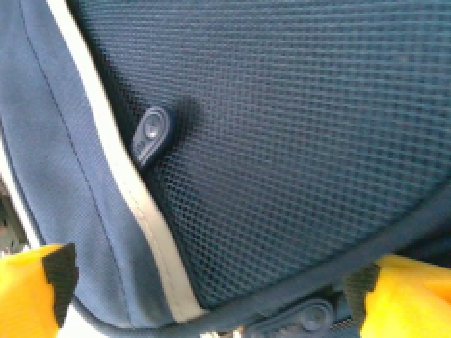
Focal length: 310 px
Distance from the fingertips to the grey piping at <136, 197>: 30 mm.
